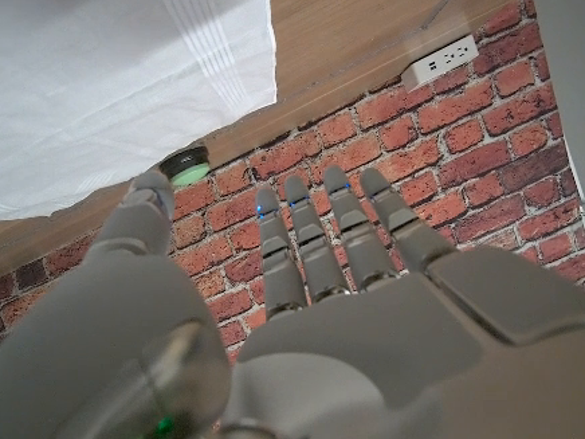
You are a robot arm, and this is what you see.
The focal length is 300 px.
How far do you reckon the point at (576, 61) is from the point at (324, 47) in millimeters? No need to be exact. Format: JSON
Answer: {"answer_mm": 1619}
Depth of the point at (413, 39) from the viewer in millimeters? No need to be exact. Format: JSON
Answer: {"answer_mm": 491}
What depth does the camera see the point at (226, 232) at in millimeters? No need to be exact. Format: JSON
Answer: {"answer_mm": 771}
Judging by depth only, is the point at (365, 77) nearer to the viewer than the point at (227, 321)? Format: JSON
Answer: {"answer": true}
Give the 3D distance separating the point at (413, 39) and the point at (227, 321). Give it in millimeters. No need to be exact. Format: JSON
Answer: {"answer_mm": 707}
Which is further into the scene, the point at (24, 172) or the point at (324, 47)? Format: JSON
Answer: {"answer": "point at (324, 47)"}
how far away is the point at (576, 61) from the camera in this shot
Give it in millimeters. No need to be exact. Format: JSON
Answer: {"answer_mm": 1337}
